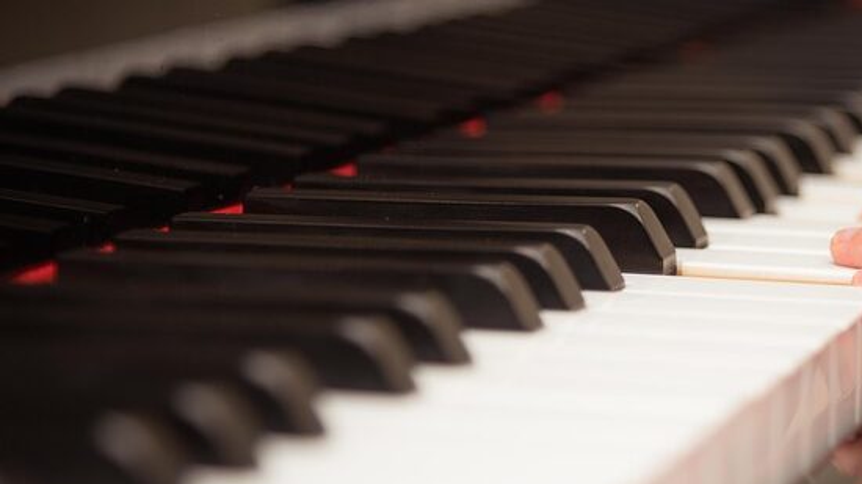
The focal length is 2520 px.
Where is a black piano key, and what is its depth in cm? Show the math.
Position in the image: (373, 274)
Edge pixels: (58, 260), (538, 317)
Size in the image = √((538 - 58)² + (317 - 260)²) = 483 px
Actual size ≈ 10.2 cm
Distance from the camera = focal length × actual size / size in the image = 2520 × 10.2 / 483 = 53.2 cm
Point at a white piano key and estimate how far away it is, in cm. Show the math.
Position in the image: (764, 267)
Edge pixels: (679, 260), (854, 273)
Size in the image = √((854 - 679)² + (273 - 260)²) = 175 px
Actual size ≈ 4.2 cm
Distance from the camera = focal length × actual size / size in the image = 2520 × 4.2 / 175 = 60.5 cm
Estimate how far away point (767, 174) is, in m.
0.677
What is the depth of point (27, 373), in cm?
46.4
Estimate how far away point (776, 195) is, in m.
0.684
